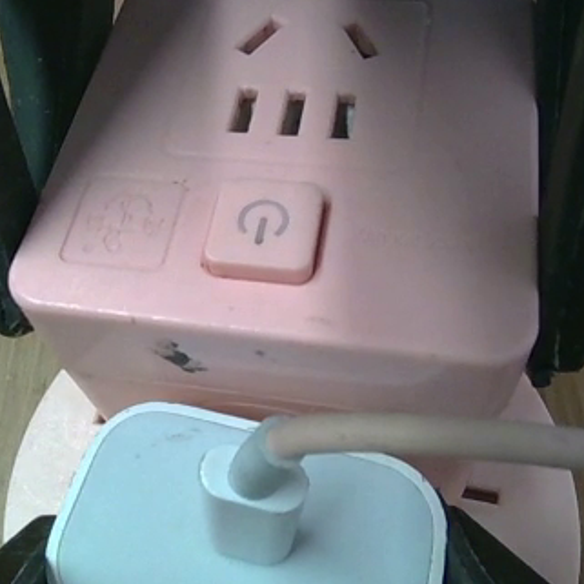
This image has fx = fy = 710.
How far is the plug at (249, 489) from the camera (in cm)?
7.3
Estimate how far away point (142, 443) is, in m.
0.085
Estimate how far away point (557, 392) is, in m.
0.160
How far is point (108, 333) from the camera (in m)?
0.081
